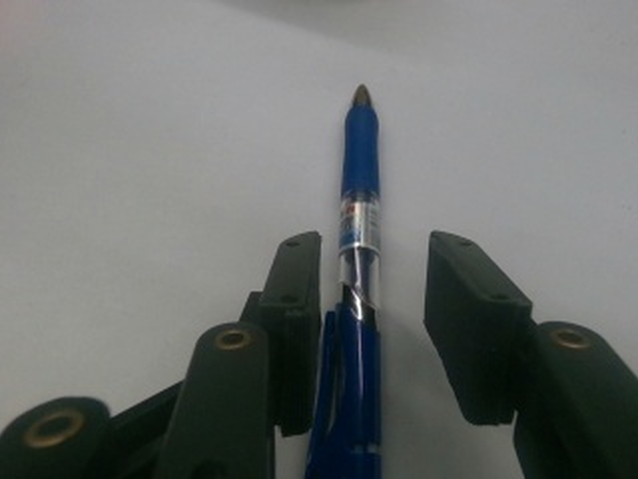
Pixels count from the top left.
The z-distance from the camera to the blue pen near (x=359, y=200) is 11.4cm.
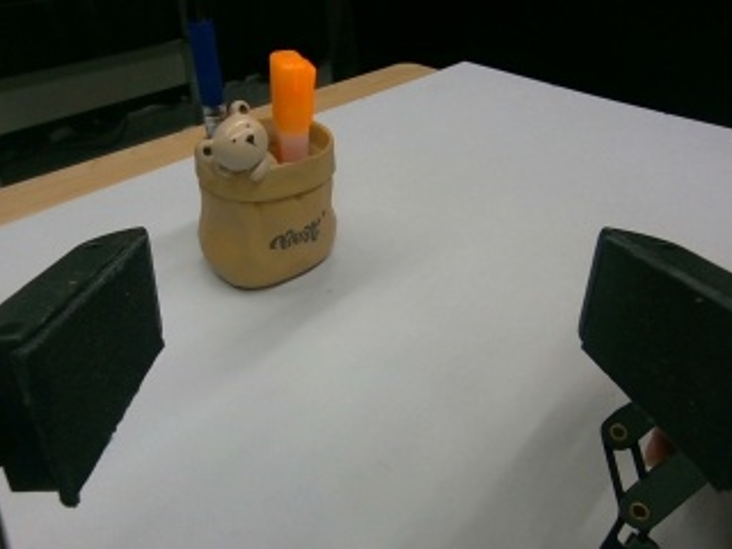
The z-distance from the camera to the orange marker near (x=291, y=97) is 24.5cm.
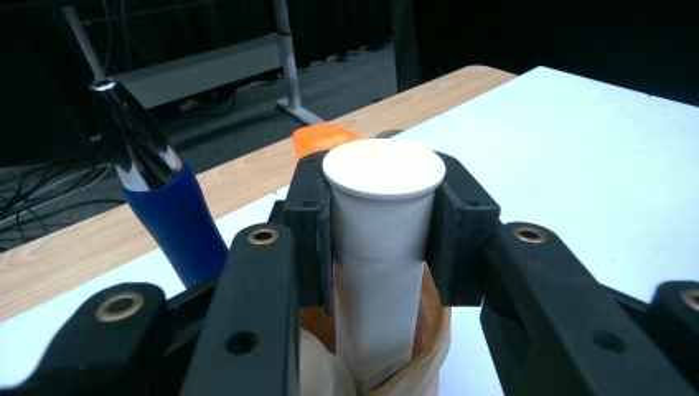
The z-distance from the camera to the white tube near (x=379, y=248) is 8.0cm.
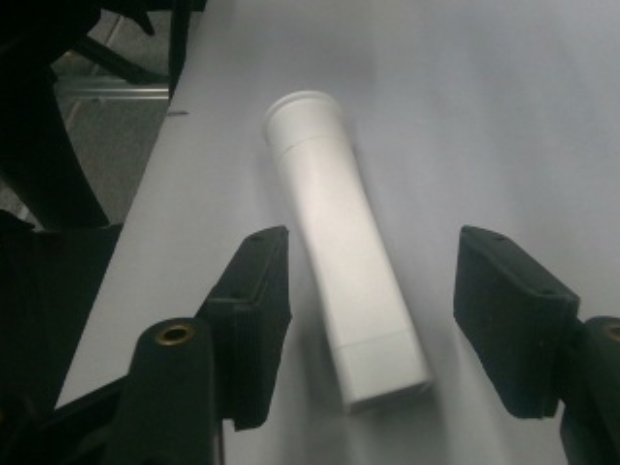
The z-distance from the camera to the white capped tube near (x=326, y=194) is 10.5cm.
